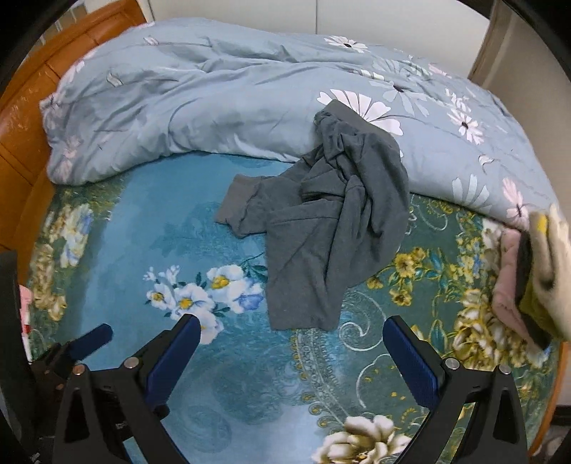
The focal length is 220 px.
Looking at this photo, what's the depth of the point at x=263, y=354 (cm)? Reply in plain English.
Answer:
From the lens, the point at x=263, y=354 is about 30.3 cm away.
How much farther from the camera is the teal flowered bedspread at x=118, y=228 than the point at x=463, y=260 (cm)? Reply in plain English.
Answer:
Behind the point at x=463, y=260, at a greater camera distance, sits the teal flowered bedspread at x=118, y=228, by 7.1 cm.
Find the depth of the grey garment at x=321, y=228. [cm] Reply in plain English.
Answer:
Measured from the camera, the grey garment at x=321, y=228 is 33.8 cm away.
The light blue floral duvet at x=221, y=104 is how far from the camera (cm)? Reply in plain English.
Answer:
From the lens, the light blue floral duvet at x=221, y=104 is about 37.1 cm away.
Work out how much farther the point at x=189, y=123 lies from the camera than the point at x=361, y=331 does. [cm] Reply in plain English.
Answer:
From the camera, the point at x=189, y=123 is more distant than the point at x=361, y=331 by 7.4 cm.
